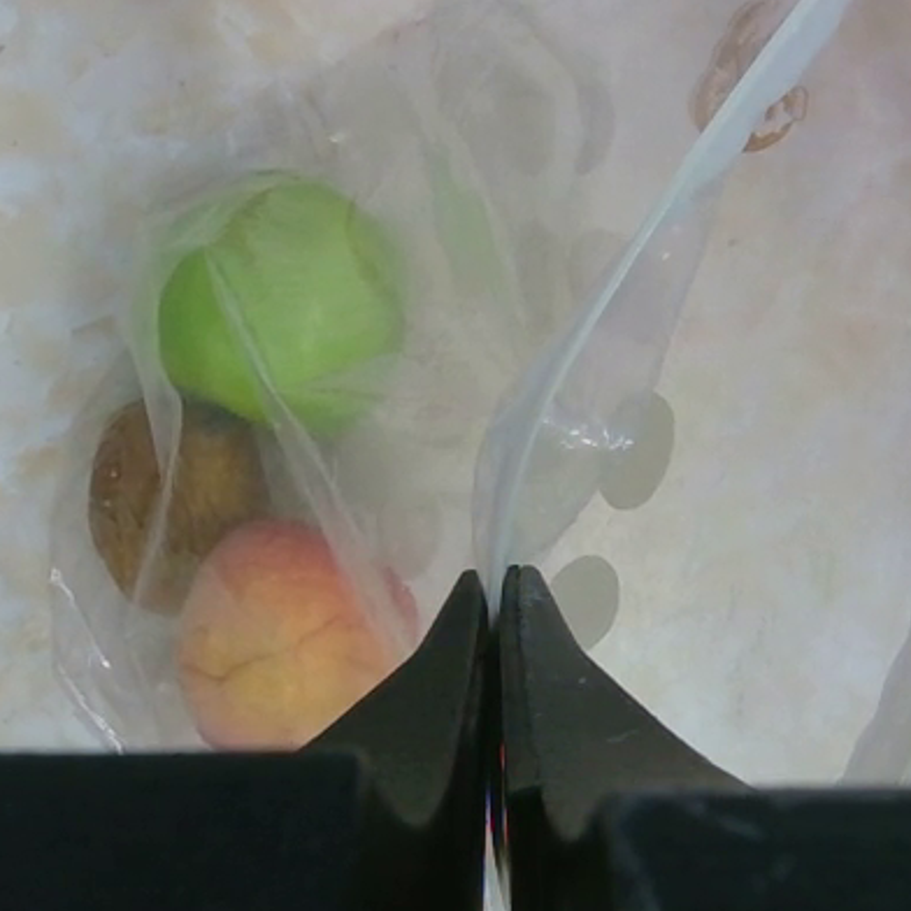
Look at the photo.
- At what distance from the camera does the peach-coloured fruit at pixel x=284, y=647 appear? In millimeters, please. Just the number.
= 322
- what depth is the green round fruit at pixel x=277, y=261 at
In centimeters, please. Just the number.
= 30
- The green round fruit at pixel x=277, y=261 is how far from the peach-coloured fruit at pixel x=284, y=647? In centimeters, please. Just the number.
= 12
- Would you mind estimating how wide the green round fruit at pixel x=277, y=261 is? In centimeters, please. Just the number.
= 8
